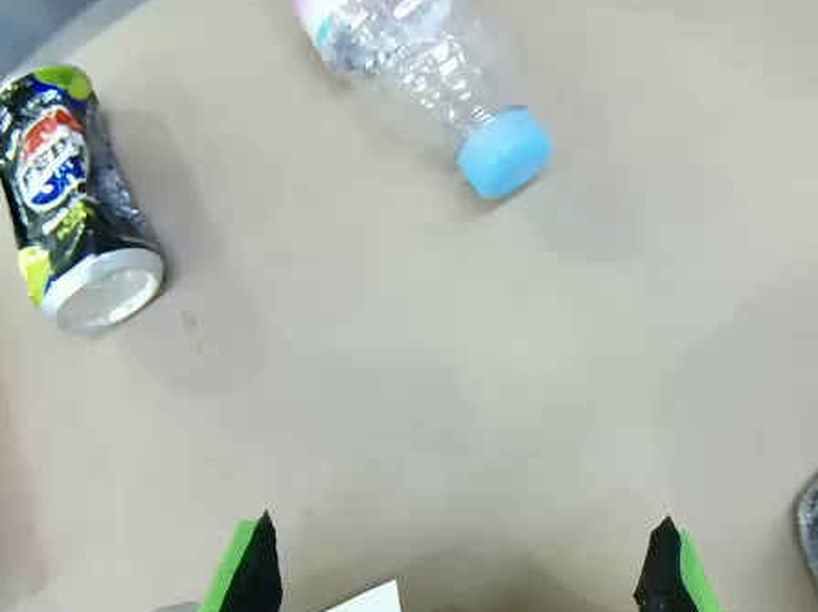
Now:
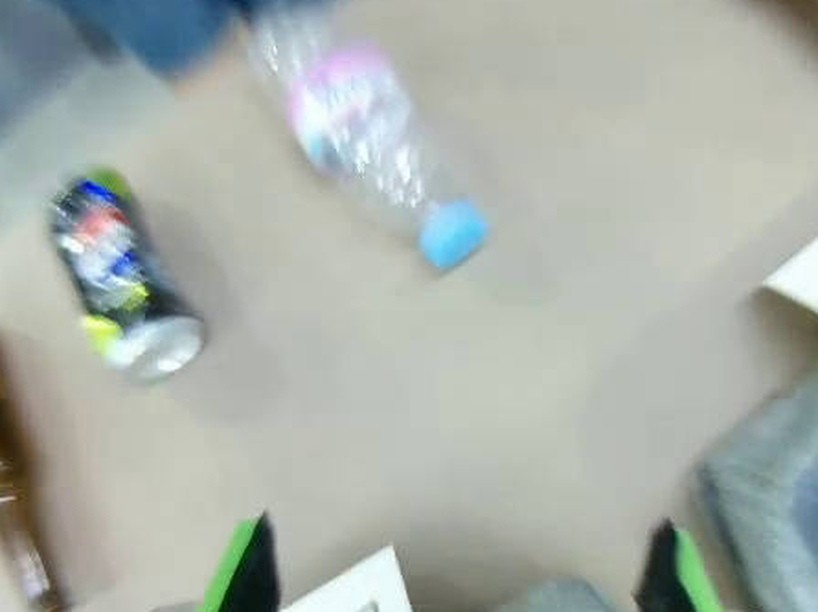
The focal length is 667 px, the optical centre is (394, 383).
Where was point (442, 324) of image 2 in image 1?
[484, 276]
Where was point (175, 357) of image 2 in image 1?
[124, 301]
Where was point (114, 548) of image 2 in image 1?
[43, 545]
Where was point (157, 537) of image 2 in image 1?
[93, 536]
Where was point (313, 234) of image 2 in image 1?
[319, 149]
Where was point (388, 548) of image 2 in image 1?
[390, 584]
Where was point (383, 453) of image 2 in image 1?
[393, 447]
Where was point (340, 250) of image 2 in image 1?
[354, 172]
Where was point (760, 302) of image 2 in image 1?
out of view
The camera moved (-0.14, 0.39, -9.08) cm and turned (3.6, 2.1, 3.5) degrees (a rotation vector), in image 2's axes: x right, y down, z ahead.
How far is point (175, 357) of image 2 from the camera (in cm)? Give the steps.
Same point in image 1: (124, 301)
Lens distortion: too large to triangulate
Estimated depth ≈ 34.1 cm
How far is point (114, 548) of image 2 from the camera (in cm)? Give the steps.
Same point in image 1: (43, 545)
Lens distortion: too large to triangulate
Estimated depth ≈ 32.8 cm
